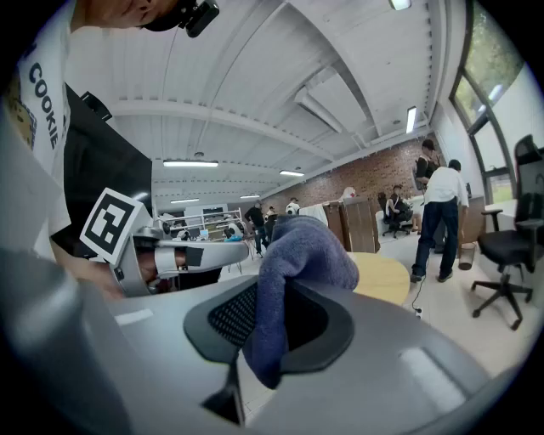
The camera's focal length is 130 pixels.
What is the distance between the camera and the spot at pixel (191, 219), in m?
around 4.90 m

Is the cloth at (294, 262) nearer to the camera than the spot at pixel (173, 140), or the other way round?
the cloth at (294, 262)

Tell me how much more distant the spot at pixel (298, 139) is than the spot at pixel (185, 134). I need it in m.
around 0.99 m

